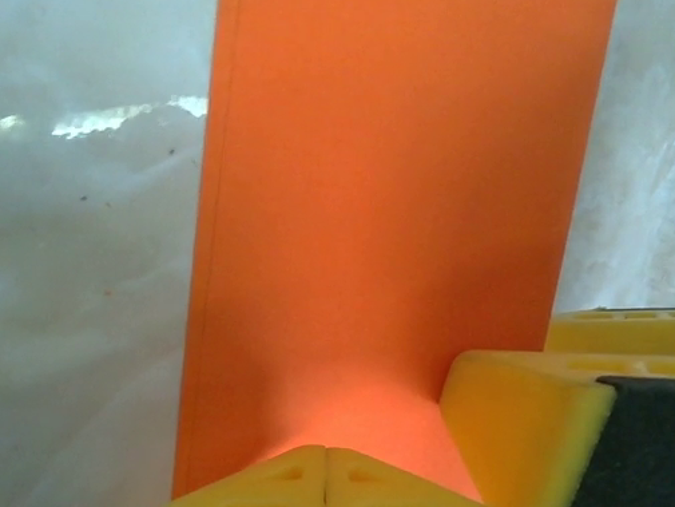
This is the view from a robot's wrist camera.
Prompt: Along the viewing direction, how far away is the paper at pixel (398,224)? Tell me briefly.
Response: Roughly 109 millimeters.

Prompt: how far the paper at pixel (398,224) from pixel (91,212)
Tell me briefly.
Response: 61 millimeters or so.

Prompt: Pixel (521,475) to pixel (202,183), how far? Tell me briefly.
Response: Straight line: 67 millimeters.

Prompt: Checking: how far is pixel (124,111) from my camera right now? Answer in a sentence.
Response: The depth is 68 millimeters.

